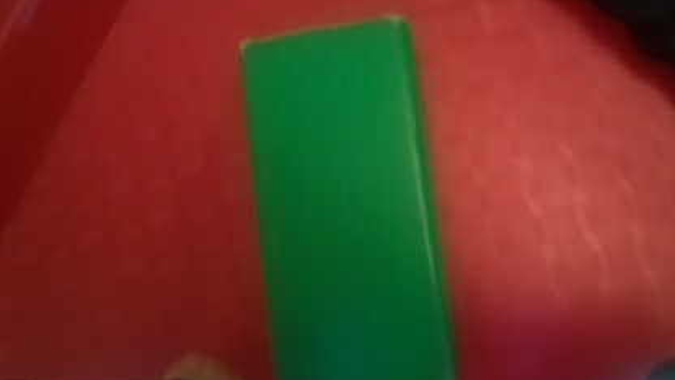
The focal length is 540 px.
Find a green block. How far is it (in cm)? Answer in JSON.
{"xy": [341, 185], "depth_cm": 8.9}
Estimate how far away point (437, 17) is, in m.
0.103
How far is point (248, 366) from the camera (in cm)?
10.3
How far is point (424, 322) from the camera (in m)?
0.087
